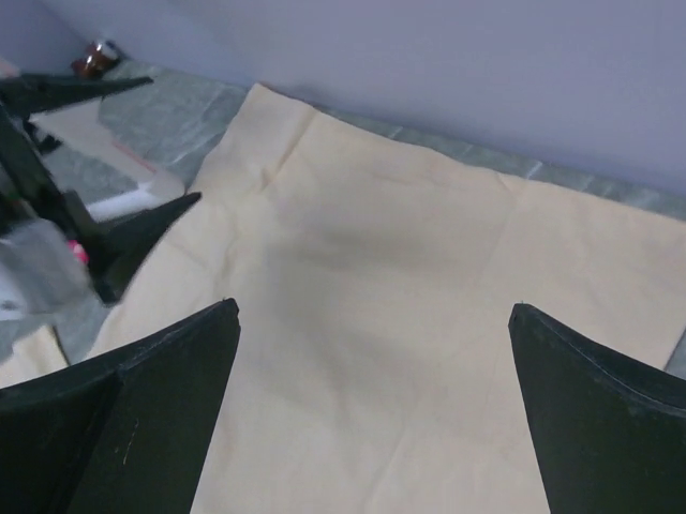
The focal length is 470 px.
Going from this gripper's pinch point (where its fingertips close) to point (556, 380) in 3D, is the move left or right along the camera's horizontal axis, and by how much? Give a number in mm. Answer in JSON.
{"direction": "right", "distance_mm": 39}

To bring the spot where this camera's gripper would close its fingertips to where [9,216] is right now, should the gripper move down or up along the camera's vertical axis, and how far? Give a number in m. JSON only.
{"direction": "up", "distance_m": 0.039}

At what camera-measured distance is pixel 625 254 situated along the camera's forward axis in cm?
34.2

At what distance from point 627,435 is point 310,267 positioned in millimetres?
404

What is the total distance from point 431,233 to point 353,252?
0.079m

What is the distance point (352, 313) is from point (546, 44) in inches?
10.51

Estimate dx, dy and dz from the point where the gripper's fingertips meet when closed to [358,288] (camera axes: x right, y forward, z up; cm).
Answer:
(0.6, 28.6, -1.1)

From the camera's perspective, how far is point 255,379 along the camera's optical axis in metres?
0.451

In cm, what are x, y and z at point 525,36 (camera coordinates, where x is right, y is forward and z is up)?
(11.9, 28.9, 14.3)

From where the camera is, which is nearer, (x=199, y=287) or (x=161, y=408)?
(x=161, y=408)

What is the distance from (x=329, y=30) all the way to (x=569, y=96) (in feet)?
0.696

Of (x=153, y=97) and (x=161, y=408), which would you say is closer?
(x=161, y=408)

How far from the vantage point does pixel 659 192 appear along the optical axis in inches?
13.75

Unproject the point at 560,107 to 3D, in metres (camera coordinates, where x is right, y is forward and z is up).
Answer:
(0.162, 0.332, 0.112)

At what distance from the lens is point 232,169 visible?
564 mm

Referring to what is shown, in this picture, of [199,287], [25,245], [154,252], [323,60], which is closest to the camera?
[25,245]

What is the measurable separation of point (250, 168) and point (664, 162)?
41.5cm

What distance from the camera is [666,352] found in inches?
12.15

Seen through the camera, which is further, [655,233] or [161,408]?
[655,233]

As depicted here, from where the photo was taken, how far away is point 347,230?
46.3 centimetres

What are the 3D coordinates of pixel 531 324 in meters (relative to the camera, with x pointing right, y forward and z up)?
(0.051, 0.122, -0.019)

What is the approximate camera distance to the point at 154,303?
21.52 inches

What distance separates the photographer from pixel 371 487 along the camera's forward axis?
36.8 centimetres

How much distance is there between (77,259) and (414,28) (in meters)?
0.271

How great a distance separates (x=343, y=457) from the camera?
0.388m

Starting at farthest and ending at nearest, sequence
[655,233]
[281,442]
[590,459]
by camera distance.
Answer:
[281,442], [655,233], [590,459]

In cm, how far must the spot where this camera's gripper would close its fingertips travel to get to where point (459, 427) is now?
24.8
